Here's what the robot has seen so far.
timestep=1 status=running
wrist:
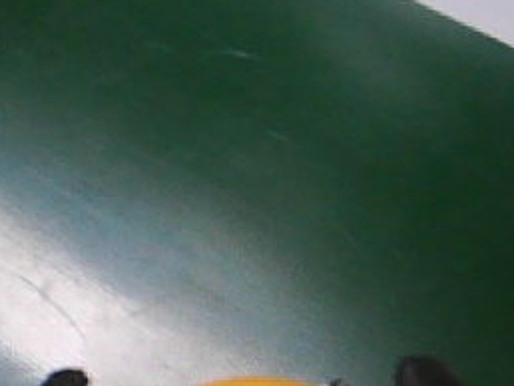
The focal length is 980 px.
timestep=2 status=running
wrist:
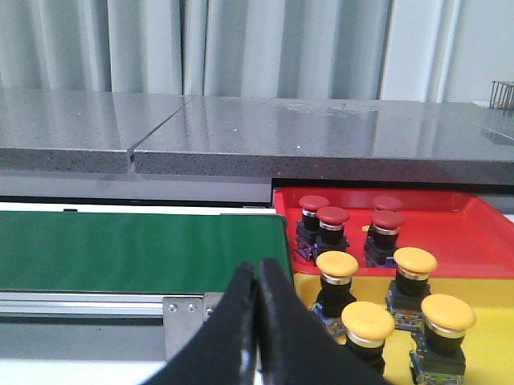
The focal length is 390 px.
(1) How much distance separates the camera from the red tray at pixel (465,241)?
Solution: 556 millimeters
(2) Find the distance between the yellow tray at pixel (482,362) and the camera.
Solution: 353 millimeters
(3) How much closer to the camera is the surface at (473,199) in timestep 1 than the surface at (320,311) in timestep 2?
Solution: 142 millimeters
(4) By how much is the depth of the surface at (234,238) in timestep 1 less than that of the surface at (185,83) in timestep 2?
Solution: 982 millimeters
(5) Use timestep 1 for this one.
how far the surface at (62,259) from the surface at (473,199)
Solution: 98 millimeters
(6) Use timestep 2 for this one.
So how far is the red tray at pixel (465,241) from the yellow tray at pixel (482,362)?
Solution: 236 millimeters
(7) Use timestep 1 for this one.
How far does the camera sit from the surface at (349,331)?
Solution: 225 millimeters
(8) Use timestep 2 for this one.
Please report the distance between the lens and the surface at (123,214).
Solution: 462 millimeters
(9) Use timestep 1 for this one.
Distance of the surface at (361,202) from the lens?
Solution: 234 millimeters
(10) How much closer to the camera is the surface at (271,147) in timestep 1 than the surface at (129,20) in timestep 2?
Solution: 930 millimeters
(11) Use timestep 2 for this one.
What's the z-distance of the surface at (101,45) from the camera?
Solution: 1189 millimeters
